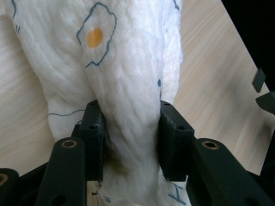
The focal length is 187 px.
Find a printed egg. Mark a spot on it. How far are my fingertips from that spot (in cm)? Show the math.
Where the fingertips would meet: at (127, 115), depth ≈ 11.4 cm
Printed egg: at (95, 38), depth ≈ 8.3 cm
Forward = object depth − fingertip depth = 8.3 − 11.4 = -3.1 cm
Right of the fingertips ≈ -1.7 cm
Down from the fingertips ≈ -3.7 cm
Straight-line distance = √(forward² + right² + down²) = √((-3.1)² + (-1.7)² + (-3.7)²) = 5.1 cm
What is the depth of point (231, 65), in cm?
28.0
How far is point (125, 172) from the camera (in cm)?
8.9
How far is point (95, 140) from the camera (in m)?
0.075
